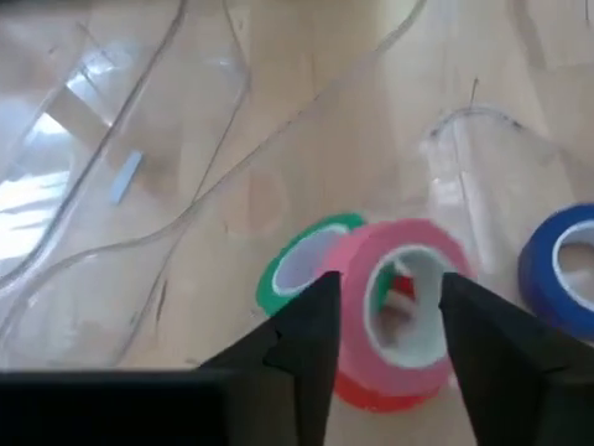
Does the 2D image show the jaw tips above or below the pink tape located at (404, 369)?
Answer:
above
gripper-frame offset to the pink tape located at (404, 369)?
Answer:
right: 5 mm, down: 36 mm and forward: 12 mm
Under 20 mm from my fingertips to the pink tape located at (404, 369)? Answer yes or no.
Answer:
no
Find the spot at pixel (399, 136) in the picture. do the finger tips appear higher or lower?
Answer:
lower
